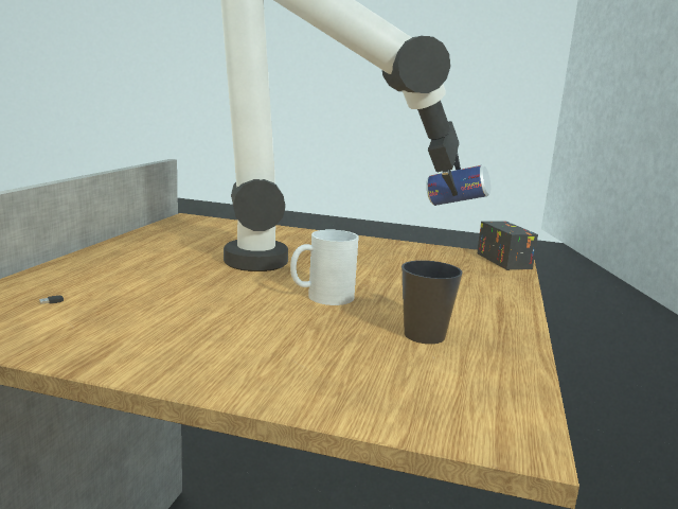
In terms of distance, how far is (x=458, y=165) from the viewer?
1.25 m

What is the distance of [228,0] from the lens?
1.02 m

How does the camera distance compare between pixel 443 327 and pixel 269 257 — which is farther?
pixel 269 257

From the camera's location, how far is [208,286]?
1.04 meters

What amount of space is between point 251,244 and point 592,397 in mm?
2039

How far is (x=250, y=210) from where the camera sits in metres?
1.11

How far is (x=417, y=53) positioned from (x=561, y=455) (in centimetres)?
70.9

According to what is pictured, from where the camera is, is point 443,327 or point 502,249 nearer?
point 443,327

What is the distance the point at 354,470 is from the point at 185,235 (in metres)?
1.08

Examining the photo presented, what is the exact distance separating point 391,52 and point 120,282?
630 millimetres

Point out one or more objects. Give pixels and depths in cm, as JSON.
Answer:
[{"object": "mug", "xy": [329, 266], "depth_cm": 96.9}, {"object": "box", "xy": [506, 245], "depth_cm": 124.3}, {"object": "can", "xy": [463, 185], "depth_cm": 120.3}, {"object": "cup", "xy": [428, 299], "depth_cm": 83.2}]

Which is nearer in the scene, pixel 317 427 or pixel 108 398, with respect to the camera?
pixel 317 427

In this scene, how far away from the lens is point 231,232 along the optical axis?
1411mm

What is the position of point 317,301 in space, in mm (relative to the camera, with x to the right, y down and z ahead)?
(-37, 80, 994)

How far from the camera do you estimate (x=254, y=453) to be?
2050 millimetres

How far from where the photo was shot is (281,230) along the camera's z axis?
1460 millimetres

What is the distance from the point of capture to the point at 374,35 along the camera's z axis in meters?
1.04

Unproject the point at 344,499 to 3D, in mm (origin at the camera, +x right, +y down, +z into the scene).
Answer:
(18, 772, 1847)
